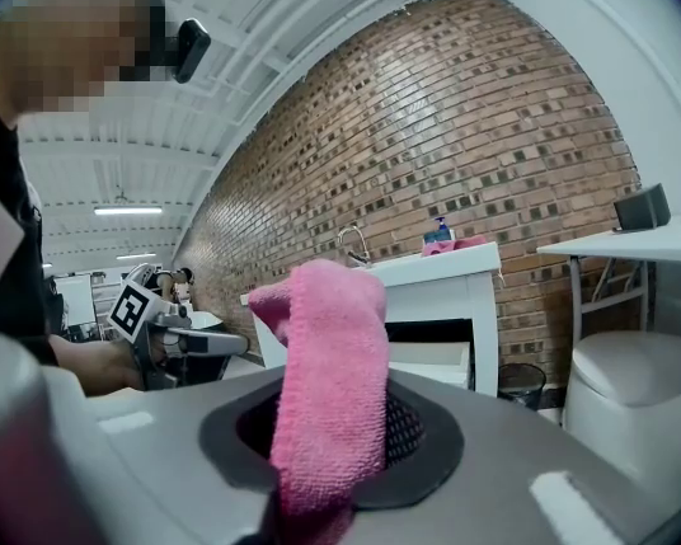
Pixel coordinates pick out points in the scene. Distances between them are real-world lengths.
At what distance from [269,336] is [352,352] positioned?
878mm

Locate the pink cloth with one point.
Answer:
[325, 380]

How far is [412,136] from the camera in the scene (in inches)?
30.55

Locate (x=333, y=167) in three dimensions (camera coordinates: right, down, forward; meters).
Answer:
(-0.041, -0.641, 1.075)

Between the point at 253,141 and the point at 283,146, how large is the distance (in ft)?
1.97

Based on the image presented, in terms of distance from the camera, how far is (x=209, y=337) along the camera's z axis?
0.20 m

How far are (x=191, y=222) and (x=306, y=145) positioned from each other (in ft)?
11.43

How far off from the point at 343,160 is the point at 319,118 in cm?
42.7

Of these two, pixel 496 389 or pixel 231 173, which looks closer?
pixel 496 389

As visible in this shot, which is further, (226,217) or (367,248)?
(226,217)

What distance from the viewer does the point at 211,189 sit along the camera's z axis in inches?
94.44

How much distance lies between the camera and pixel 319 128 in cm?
109.9

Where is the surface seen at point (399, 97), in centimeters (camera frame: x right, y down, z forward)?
(31.1, -91.1, 76.5)

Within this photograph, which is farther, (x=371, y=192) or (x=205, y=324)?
(x=205, y=324)

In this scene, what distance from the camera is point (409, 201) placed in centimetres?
84.1

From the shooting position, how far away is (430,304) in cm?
40.6

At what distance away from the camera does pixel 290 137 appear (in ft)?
4.18

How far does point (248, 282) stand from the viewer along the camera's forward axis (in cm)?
185.0
